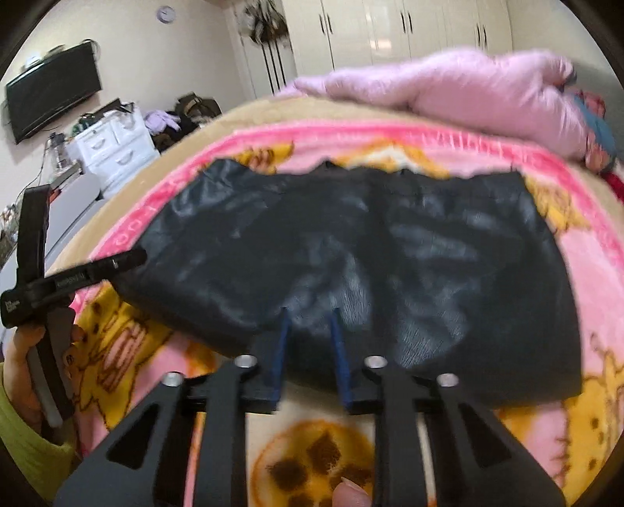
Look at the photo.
Which is nearer to the camera, would you say: the spot at [188, 209] or the spot at [286, 94]? spot at [188, 209]
Work out whether the spot at [117, 342] or the spot at [218, 95] is the more distant one. spot at [218, 95]
how far is it the spot at [188, 209] to the spot at [494, 299]
In inches, please. 13
Identify whichever of the spot at [181, 324] and the spot at [148, 179] lies farther from the camera. spot at [148, 179]
Say the depth of the spot at [494, 299]. In inches, please. 5
What is the direct line distance between the spot at [218, 95] and the spot at [117, 342] (inches)? 122
